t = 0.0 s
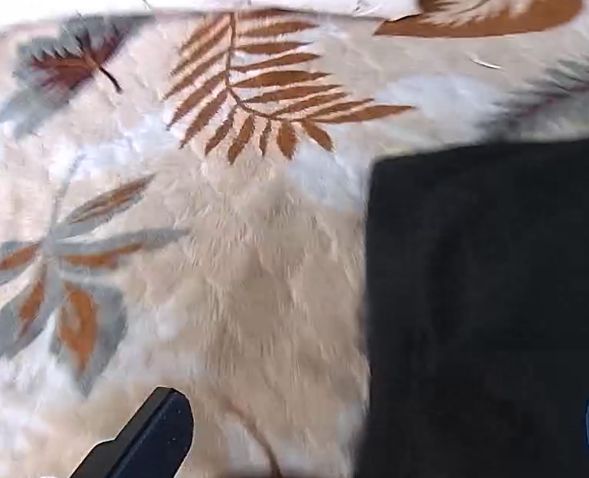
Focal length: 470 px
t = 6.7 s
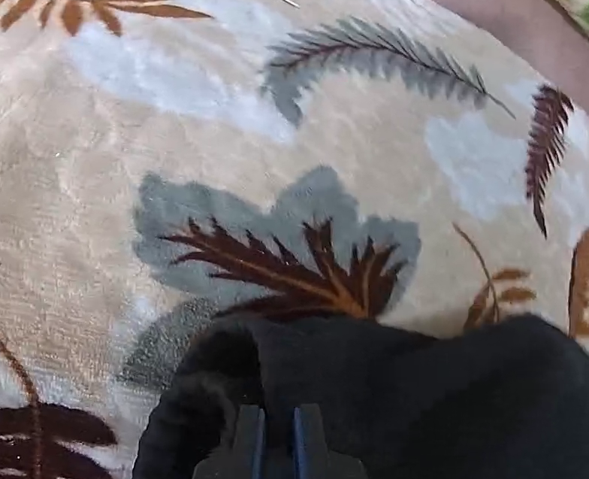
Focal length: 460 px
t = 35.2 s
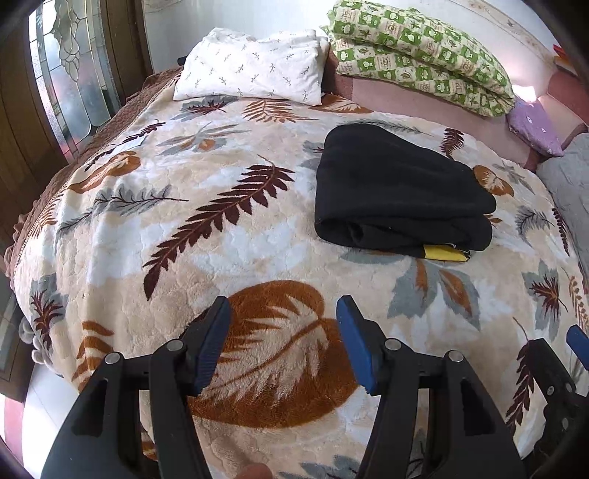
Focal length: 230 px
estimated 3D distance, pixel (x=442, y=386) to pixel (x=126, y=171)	423 mm.
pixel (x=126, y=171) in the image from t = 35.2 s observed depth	291 mm.
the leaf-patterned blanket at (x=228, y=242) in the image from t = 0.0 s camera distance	249 mm.
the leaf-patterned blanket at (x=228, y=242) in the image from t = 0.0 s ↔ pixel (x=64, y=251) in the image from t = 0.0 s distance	112 mm.
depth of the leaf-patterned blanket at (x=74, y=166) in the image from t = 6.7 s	171 mm.
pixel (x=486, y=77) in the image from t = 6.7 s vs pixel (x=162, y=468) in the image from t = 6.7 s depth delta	255 mm.
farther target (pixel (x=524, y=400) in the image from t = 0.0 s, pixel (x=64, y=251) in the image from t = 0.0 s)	Pixel (x=64, y=251) in the image from t = 0.0 s.
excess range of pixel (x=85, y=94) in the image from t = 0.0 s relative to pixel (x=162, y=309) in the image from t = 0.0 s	92 mm.
